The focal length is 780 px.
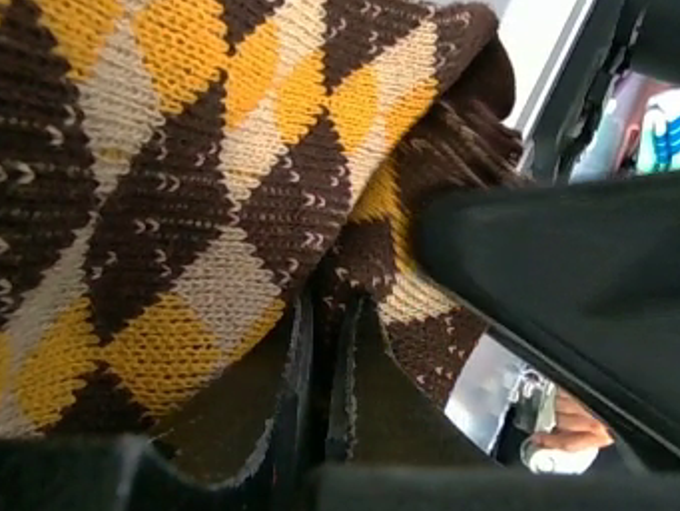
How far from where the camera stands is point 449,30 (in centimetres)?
14.3

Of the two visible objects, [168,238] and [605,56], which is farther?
[605,56]

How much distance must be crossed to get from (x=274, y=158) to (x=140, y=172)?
29mm

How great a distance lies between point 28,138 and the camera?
0.074 m

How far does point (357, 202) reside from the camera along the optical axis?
0.466 feet

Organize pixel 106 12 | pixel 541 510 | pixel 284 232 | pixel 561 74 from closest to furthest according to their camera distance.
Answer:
pixel 541 510
pixel 106 12
pixel 284 232
pixel 561 74

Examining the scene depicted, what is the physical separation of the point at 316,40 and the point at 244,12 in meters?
0.019

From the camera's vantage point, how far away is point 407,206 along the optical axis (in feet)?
0.477

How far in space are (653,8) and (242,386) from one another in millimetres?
317

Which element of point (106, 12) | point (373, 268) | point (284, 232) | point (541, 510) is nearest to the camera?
point (541, 510)

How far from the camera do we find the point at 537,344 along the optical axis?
0.139 metres

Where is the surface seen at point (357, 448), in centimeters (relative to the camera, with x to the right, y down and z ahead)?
(0.2, 1.9, 7.9)

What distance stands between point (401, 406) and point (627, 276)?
65 mm

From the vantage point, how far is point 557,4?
272 millimetres

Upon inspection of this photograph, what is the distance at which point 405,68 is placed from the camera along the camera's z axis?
0.137 meters

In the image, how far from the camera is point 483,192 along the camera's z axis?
0.142m

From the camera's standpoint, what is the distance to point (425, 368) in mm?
153

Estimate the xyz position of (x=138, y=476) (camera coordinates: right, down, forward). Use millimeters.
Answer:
(-9, 10, 37)

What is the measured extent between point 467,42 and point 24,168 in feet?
0.315

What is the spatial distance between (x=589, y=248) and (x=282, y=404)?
0.234ft

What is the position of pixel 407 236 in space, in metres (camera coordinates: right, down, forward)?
(0.013, -0.004, 0.145)

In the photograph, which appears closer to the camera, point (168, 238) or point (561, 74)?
point (168, 238)
